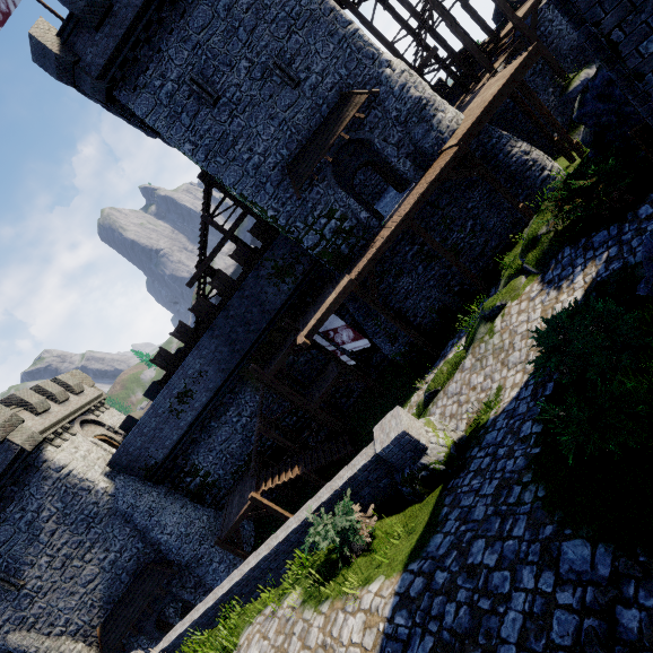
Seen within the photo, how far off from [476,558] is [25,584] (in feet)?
85.3

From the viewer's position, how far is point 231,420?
77.0 feet

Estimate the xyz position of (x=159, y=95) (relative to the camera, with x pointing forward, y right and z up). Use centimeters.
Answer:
(1712, -786, 1095)

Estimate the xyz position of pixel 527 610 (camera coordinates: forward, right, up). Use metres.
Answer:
(4.52, 2.51, -3.55)

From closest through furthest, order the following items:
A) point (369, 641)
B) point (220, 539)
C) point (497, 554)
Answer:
point (497, 554) → point (369, 641) → point (220, 539)

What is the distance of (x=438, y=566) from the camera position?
6103mm

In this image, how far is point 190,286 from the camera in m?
22.1

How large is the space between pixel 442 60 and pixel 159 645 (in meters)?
31.6

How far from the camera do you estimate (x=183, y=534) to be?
21531 mm

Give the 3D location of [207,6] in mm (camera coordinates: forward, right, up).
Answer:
(16315, -5399, 14582)

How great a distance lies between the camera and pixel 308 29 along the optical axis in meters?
16.8

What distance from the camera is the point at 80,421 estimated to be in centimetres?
2529

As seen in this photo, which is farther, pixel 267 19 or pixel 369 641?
pixel 267 19

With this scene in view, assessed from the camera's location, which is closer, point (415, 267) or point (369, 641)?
point (369, 641)

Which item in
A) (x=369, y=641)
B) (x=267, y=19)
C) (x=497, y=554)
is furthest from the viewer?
(x=267, y=19)

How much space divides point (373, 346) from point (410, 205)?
32.7 ft

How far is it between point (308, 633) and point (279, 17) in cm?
2252

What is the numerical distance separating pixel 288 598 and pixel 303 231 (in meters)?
15.6

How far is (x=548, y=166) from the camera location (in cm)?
1772

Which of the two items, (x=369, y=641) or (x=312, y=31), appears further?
(x=312, y=31)

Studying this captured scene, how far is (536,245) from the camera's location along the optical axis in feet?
39.1

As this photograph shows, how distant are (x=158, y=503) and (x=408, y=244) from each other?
20.8 metres

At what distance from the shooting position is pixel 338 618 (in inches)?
268
